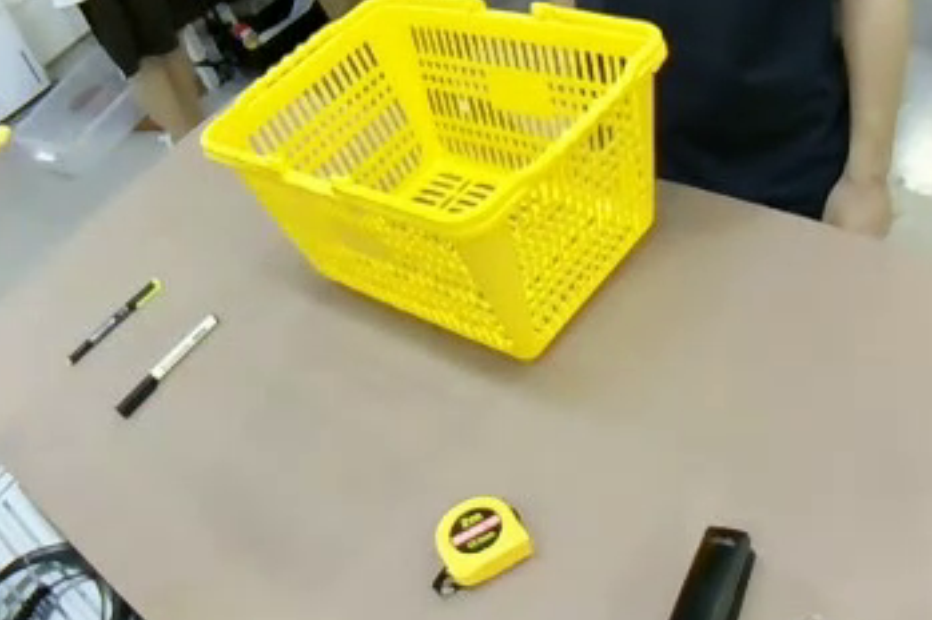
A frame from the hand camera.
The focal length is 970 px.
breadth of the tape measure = 0.061 meters
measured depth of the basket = 0.991 meters
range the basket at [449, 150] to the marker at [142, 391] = 0.395 meters
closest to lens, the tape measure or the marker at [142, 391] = the tape measure
